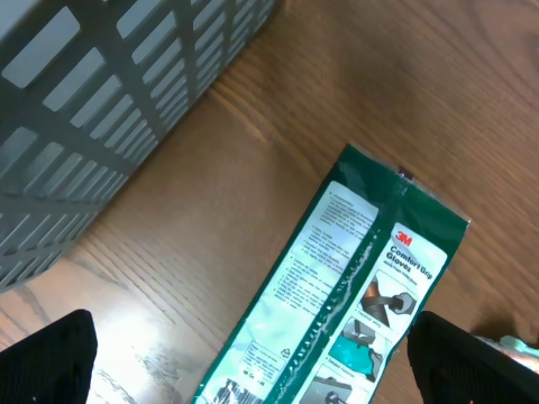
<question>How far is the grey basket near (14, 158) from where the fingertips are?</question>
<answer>Around 0.101 meters to the grey basket near (14, 158).</answer>
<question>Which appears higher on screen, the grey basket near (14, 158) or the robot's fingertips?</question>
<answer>The grey basket near (14, 158) is higher in the picture.</answer>
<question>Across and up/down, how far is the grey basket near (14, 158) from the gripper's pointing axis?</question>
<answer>You'd move 0.083 meters to the left and 0.030 meters up.</answer>
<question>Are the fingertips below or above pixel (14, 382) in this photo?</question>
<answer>In the photo, the fingertips are above pixel (14, 382).</answer>
